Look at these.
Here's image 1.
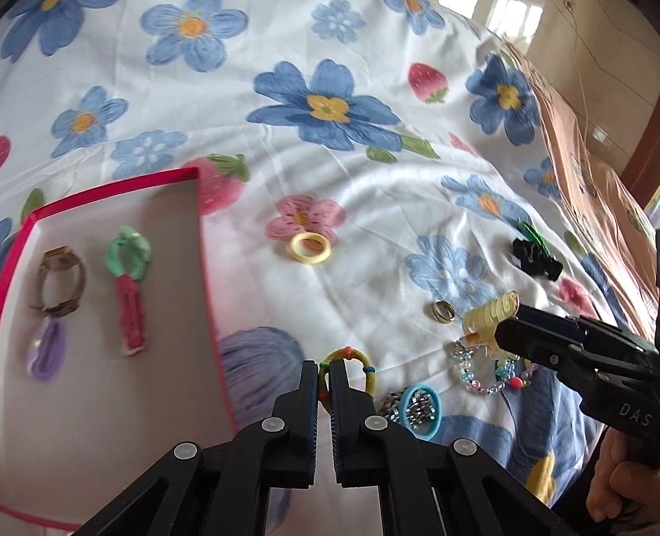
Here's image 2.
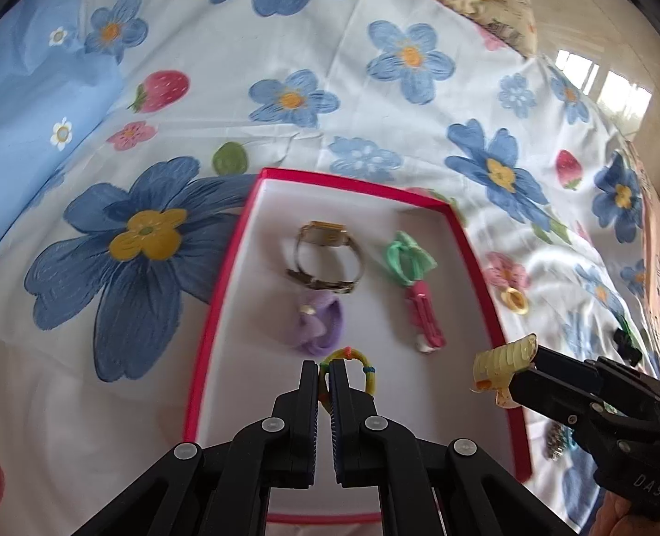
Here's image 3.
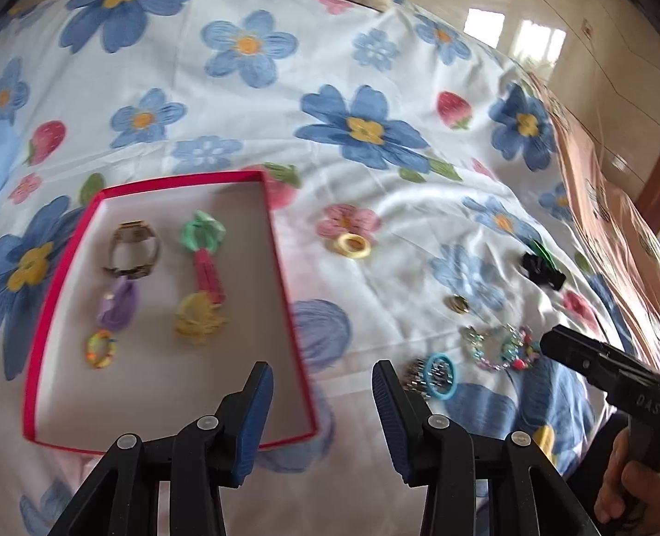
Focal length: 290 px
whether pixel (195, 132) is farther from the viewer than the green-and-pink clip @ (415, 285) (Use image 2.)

yes

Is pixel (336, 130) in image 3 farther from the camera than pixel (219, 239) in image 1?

yes

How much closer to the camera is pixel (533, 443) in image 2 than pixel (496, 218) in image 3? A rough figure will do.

28 centimetres

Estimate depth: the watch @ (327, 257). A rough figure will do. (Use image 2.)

24 centimetres

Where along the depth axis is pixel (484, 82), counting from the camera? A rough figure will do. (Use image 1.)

56 centimetres

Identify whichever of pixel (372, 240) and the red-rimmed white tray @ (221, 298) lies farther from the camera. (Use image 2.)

pixel (372, 240)

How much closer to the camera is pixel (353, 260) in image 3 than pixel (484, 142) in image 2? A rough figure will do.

19 centimetres

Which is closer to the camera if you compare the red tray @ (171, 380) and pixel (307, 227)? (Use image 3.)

the red tray @ (171, 380)

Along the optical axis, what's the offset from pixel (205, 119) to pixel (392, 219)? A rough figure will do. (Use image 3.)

-7 centimetres

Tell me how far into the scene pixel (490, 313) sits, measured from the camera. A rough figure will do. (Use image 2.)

21 centimetres

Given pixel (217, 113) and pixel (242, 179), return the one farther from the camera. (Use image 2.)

pixel (217, 113)

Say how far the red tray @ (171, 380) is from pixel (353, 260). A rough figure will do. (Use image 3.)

21 centimetres

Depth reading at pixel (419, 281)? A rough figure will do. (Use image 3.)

30 centimetres

